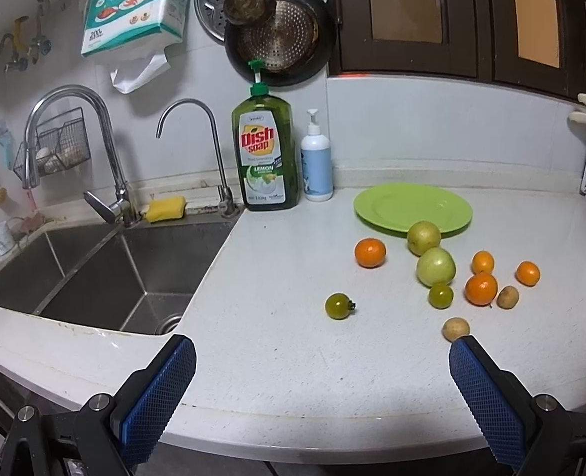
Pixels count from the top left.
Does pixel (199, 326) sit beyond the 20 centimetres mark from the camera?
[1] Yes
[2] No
[1]

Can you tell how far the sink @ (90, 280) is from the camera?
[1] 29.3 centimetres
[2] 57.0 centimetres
[2]

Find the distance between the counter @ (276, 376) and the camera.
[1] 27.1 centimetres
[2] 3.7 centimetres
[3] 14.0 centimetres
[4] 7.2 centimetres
[1]

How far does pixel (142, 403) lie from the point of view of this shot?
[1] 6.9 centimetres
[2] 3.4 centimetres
[1]

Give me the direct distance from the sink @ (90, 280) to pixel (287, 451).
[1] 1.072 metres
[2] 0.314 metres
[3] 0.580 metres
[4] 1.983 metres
[3]

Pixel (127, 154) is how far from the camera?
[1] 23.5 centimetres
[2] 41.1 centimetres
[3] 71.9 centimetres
[3]

